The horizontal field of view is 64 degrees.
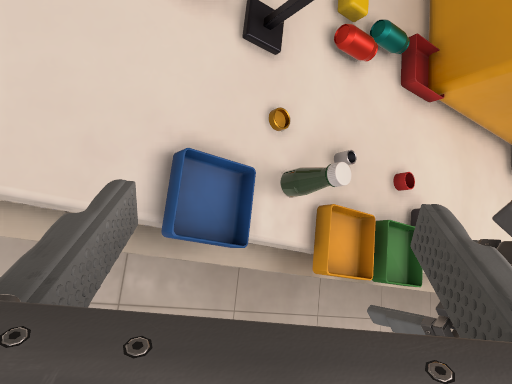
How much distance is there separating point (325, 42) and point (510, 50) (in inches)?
14.66

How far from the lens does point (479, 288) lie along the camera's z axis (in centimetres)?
11.3

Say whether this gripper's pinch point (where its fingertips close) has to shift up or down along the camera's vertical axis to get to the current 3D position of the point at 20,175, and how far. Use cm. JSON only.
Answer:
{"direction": "up", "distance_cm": 2.6}

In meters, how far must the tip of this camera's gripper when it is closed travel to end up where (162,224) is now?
0.382

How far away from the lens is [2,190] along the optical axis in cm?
42.8

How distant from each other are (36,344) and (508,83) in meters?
0.993

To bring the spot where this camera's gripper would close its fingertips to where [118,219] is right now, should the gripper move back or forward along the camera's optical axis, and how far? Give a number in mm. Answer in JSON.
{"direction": "back", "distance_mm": 21}

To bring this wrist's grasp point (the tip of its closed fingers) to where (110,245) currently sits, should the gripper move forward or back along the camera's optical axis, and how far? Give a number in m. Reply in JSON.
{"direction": "back", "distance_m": 0.027}

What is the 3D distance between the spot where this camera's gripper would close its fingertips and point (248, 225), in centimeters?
40.3

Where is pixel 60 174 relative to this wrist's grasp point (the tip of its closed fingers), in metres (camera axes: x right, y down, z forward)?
(-0.228, -0.029, 0.297)

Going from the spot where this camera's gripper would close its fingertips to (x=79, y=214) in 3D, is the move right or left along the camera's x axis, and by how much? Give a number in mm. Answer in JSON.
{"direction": "left", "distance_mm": 65}

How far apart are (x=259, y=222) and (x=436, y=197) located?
0.504 m

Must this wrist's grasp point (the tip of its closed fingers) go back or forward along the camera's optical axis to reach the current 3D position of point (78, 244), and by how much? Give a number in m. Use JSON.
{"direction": "back", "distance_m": 0.046}

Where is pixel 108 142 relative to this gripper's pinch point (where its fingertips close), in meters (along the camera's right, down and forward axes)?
(-0.187, -0.069, 0.333)

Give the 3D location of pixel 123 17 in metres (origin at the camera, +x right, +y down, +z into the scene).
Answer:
(-0.170, -0.224, 0.526)

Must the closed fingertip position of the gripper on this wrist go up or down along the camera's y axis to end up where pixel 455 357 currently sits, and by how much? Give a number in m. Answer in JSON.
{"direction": "down", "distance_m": 0.020}

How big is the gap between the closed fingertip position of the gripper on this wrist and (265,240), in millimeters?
468

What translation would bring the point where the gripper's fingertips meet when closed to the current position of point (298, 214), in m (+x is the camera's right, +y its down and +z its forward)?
(0.062, 0.028, 0.505)

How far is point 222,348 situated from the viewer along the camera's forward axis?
0.069 meters

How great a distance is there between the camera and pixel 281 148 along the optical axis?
662 millimetres
